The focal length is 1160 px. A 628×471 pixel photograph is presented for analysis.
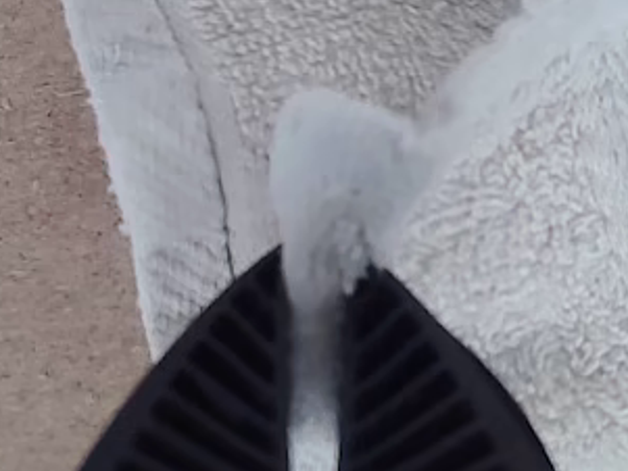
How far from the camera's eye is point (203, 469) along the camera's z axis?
0.309ft

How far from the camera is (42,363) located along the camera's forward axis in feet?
0.634

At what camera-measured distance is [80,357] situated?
0.193 m

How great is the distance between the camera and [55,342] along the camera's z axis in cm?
19.3

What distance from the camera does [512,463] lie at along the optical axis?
0.090 m

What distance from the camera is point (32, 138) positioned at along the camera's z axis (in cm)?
19.2

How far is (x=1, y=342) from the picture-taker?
19.3 centimetres
